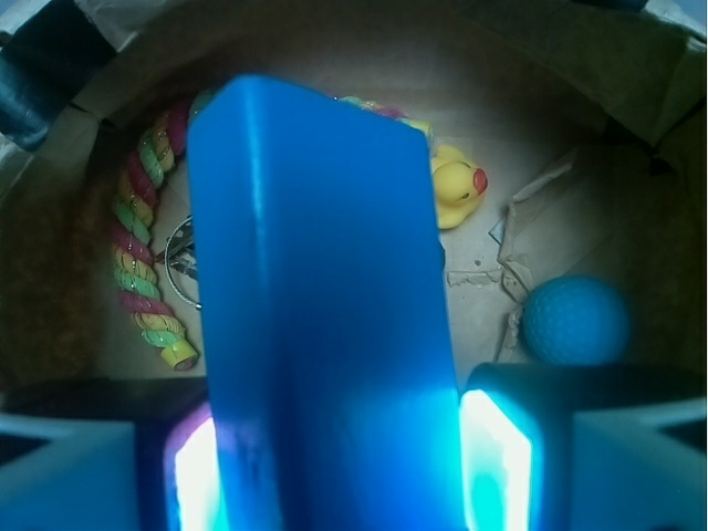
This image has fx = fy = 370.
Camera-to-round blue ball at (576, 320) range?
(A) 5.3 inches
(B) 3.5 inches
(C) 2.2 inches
(A)

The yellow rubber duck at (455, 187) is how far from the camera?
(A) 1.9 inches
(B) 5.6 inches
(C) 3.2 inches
(B)

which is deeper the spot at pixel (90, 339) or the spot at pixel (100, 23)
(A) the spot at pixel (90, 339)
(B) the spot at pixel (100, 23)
(A)

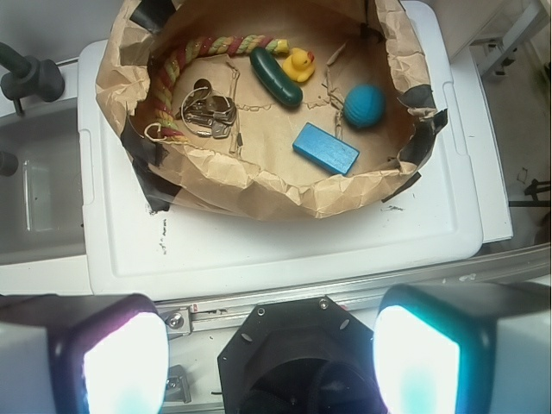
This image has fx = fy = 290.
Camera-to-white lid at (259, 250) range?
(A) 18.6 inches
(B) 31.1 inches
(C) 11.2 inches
(C)

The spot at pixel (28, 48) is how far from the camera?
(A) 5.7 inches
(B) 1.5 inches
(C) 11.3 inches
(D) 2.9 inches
(C)

